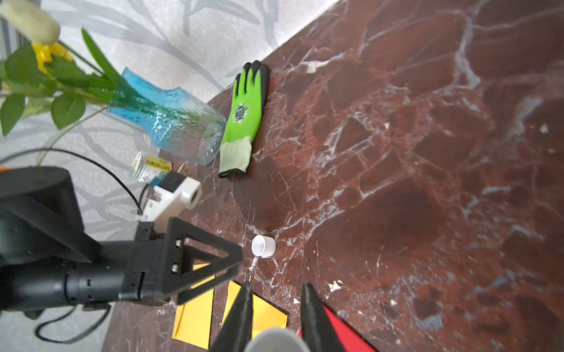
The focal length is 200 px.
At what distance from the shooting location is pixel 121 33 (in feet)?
1.50

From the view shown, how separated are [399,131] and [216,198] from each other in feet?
1.06

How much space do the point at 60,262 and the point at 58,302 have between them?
0.03m

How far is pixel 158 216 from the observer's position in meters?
0.23

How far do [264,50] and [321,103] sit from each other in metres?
0.26

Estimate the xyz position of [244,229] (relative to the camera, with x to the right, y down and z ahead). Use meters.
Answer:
(-0.049, 0.077, 0.315)

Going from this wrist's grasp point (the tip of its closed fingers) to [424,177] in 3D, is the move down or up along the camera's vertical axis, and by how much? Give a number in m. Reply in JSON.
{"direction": "up", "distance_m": 0.050}

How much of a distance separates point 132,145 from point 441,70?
0.89m

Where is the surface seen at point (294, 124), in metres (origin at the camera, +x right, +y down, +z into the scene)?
(0.030, -0.077, 0.310)

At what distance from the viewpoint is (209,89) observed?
1.913ft

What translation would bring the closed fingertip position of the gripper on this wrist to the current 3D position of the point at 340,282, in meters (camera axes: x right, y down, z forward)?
(0.065, 0.047, 0.104)

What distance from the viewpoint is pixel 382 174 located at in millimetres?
202

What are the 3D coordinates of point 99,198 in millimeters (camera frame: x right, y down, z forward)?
(-578, 64, 652)

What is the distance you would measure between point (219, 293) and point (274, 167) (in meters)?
0.20

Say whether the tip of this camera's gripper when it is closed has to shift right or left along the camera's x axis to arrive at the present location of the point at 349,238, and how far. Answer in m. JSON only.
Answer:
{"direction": "right", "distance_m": 0.076}

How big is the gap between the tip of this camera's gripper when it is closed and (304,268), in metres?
0.14

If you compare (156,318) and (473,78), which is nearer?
(473,78)

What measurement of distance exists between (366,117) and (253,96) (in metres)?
0.23

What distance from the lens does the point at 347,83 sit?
26.4cm

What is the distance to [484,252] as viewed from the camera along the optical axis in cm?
14.2

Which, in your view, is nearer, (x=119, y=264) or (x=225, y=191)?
(x=119, y=264)

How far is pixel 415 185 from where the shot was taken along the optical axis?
18.1 centimetres

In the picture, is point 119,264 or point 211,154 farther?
point 211,154

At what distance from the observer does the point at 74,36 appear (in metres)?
0.47

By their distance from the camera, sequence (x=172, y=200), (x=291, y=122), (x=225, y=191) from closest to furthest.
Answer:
(x=172, y=200), (x=291, y=122), (x=225, y=191)

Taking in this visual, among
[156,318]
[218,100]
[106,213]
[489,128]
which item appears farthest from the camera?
[106,213]

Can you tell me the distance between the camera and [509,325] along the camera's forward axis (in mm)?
126
